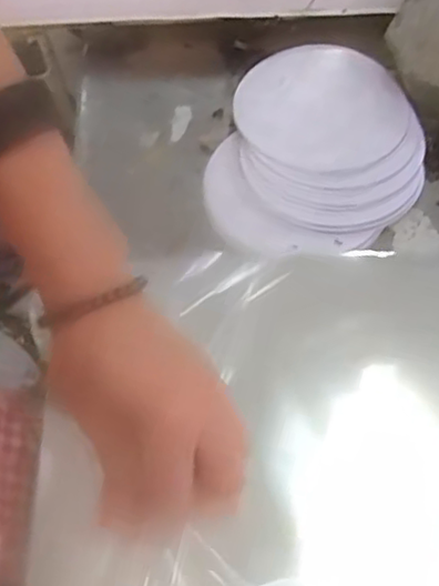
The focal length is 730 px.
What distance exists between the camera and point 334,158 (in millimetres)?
470

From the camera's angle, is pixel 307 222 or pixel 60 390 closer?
pixel 60 390

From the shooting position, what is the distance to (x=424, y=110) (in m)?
0.51

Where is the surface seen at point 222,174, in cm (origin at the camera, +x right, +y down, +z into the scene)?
(0.2, -7.8, 48.2)

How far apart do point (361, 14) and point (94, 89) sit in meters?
0.20

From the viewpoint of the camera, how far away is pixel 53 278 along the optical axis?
0.32 m

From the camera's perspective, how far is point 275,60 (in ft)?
1.72

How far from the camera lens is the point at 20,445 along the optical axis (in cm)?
40.9

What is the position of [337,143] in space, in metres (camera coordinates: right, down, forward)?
(0.078, -0.099, 0.476)

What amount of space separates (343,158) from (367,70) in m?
0.09

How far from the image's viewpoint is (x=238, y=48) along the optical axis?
52.6 centimetres

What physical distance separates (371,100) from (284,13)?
0.10 meters

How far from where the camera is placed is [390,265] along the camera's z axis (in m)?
0.43

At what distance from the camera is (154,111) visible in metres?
0.51

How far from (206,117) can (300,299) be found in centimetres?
16.4

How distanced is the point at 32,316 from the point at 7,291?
0.05 meters

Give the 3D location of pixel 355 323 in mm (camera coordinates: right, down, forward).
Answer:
(79, 17, 422)

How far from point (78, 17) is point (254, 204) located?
8.03 inches

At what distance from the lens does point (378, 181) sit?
18.40 inches
